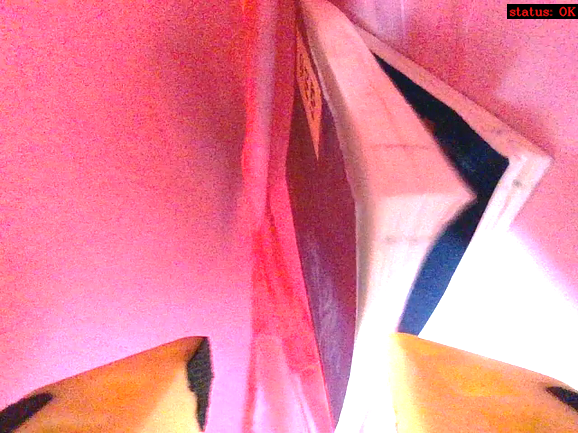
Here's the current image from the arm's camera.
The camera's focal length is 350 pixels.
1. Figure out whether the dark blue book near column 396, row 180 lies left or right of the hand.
right
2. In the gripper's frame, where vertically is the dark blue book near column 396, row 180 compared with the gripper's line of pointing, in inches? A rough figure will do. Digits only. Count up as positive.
2
